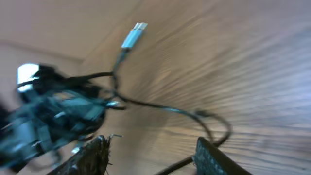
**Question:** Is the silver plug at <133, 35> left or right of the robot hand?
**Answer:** left

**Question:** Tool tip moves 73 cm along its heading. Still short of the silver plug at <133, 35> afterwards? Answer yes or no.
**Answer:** no

